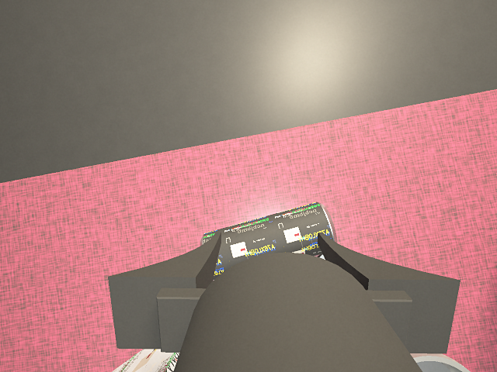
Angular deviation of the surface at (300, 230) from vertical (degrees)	78
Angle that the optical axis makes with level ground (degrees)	85
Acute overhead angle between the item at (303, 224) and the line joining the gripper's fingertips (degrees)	16
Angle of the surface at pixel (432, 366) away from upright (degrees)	90
